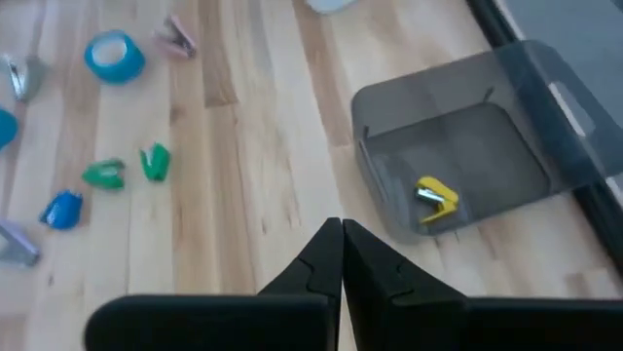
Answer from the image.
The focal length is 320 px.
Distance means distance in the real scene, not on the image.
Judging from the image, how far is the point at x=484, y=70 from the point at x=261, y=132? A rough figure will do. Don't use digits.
Two hundred thirty-eight millimetres
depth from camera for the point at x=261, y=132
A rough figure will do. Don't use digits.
Three hundred sixty-two millimetres
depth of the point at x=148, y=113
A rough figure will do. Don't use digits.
Three hundred eighty millimetres
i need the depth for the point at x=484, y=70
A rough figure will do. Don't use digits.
Three hundred seven millimetres
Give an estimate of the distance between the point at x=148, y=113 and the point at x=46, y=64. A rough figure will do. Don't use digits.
One hundred seventy-seven millimetres
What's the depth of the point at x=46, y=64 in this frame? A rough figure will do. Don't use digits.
Four hundred eighteen millimetres
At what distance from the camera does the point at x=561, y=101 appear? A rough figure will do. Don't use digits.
Two hundred ninety millimetres
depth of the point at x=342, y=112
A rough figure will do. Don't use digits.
Three hundred sixty-six millimetres
